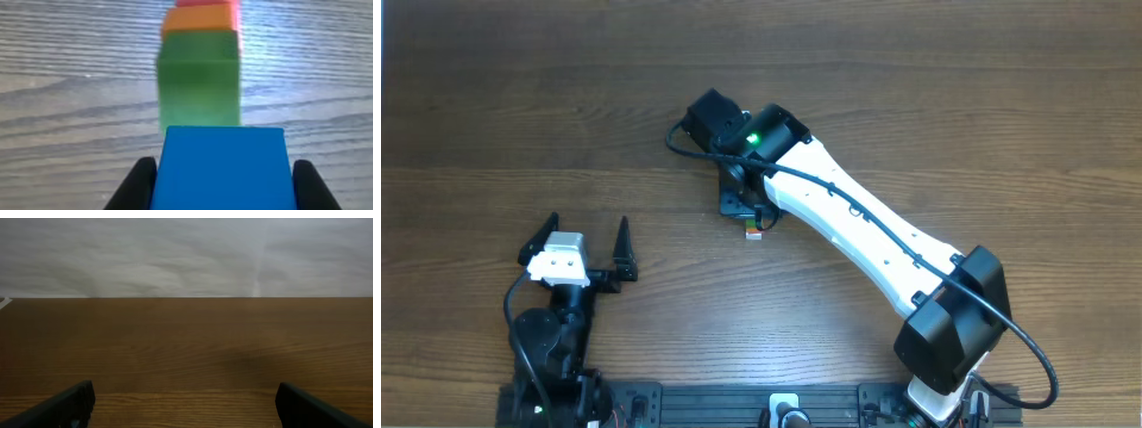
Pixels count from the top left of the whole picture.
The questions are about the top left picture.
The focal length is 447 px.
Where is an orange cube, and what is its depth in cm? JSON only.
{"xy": [200, 21], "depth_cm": 16.2}
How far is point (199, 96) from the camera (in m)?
0.145
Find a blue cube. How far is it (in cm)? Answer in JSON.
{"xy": [223, 199], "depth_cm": 8.0}
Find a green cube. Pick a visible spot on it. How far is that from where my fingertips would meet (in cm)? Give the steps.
Where the fingertips would meet: at (222, 185), depth ≈ 9.9 cm
Green cube: at (198, 76), depth ≈ 14.2 cm
Forward = object depth − fingertip depth = 14.2 − 9.9 = 4.3 cm
Right of the fingertips ≈ -0.8 cm
Down from the fingertips ≈ -2.1 cm
Distance = √(forward² + right² + down²) = √(4.3² + (-0.8)² + (-2.1)²) = 4.9 cm
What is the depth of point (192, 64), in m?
0.141
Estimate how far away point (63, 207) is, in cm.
28.1
